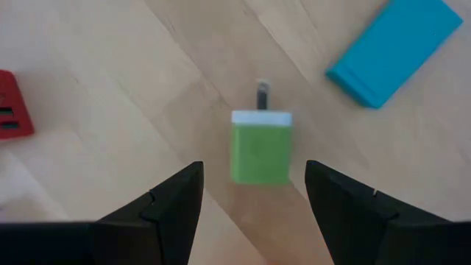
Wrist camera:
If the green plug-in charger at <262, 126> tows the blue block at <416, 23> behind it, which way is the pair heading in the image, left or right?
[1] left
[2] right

1

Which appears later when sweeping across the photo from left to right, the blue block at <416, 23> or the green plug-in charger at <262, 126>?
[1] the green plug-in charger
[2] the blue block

2

